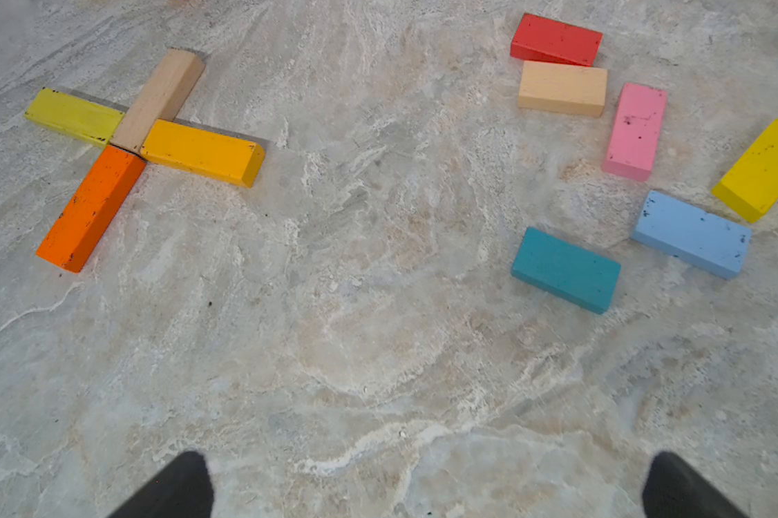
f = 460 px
How far do the fingertips need to slide left or right to match up with the blue block at (x=564, y=269)? Answer: Right 79 millimetres.
gripper has to go right for the red block at (x=551, y=42)? Reply YES or NO. Answer: YES.
How far forward, along the gripper's axis, is the long yellow block at (x=209, y=154) from the tips of the jaws? Answer: 260 millimetres.
is the long orange block at (x=71, y=240) on the gripper's right side
Reply YES or NO. Answer: NO.
On which side, left or right, of the fingers is the long yellow block at (x=209, y=154)? Answer: Left.
Report the distance the red block at (x=551, y=42) lies ahead of the fingertips along the gripper's heading. Answer: 301 millimetres.
